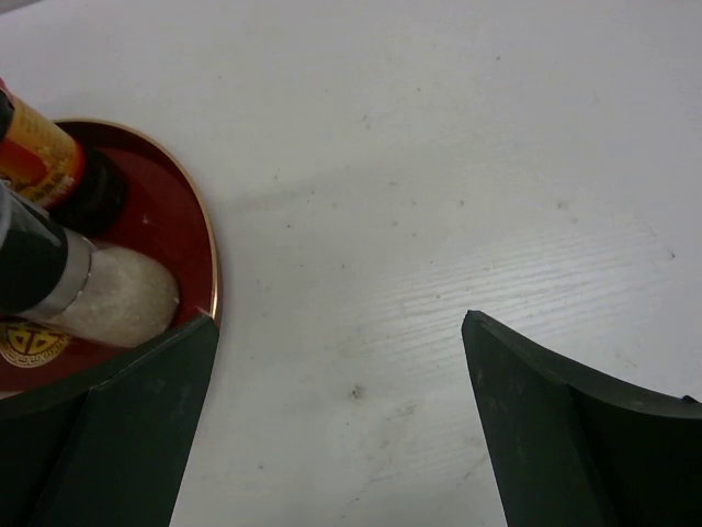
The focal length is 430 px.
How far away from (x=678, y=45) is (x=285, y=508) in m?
0.388

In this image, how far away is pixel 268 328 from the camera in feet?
0.912

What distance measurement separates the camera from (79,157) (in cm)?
28.4

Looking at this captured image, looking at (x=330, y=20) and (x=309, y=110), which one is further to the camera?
(x=330, y=20)

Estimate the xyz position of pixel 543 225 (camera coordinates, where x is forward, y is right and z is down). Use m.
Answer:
(0.267, 0.118, -0.026)

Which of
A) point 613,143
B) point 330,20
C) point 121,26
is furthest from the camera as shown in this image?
point 121,26

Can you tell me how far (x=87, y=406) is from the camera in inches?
3.05

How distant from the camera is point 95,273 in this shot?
0.227m

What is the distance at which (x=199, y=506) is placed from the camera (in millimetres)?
252

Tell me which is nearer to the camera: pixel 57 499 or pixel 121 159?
pixel 57 499

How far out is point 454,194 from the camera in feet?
0.930

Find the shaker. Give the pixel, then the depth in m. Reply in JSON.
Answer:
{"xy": [104, 298], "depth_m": 0.233}

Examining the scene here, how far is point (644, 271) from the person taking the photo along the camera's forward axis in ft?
0.813

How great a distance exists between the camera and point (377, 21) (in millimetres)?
341

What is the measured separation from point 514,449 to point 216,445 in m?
0.210

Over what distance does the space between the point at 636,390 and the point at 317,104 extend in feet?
0.974

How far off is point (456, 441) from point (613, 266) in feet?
0.451

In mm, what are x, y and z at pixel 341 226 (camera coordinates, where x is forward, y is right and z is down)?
(291, -8, -27)
